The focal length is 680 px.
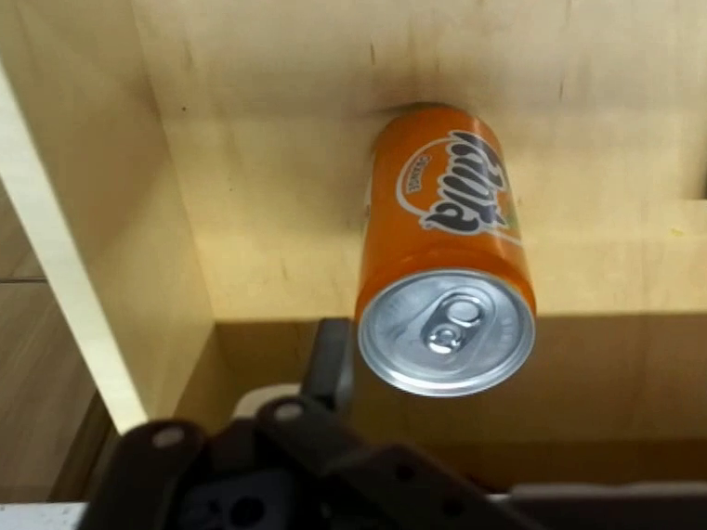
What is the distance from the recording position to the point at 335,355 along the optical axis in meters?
0.139

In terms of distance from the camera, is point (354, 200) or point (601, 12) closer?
point (601, 12)

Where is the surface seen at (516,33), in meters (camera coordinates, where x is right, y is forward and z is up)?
(0.060, 0.248, 0.086)

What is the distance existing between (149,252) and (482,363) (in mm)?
135

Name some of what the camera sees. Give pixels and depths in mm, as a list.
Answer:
- orange can [447, 240]: 199 mm

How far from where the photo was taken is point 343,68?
10.30 inches

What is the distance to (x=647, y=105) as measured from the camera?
0.858ft

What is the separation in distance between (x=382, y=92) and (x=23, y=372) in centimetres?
22.3

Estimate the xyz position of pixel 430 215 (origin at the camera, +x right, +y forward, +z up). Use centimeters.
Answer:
(2.4, 20.9, 1.5)

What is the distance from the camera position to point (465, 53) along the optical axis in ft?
0.834

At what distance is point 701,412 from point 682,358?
0.047 meters

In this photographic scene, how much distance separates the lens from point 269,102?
27.3 centimetres

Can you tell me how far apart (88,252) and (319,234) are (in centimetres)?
11.5

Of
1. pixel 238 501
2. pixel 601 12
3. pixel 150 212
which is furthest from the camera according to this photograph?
pixel 150 212

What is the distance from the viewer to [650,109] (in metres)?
0.263

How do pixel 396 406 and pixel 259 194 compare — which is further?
pixel 396 406

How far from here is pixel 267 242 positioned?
316 mm

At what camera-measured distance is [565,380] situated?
1.180 ft
